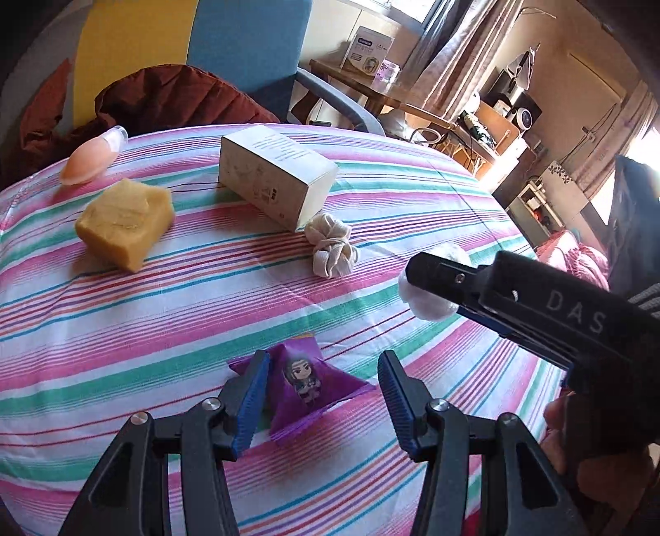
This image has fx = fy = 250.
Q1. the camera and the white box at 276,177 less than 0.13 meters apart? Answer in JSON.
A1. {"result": false}

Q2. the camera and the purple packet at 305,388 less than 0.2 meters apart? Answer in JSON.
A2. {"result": true}

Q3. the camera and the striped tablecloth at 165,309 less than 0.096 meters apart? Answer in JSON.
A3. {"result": false}

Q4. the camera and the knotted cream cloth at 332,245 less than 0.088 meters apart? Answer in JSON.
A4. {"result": false}

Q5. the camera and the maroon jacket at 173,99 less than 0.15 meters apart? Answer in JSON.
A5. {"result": false}

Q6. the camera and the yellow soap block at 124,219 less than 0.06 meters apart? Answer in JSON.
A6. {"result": false}

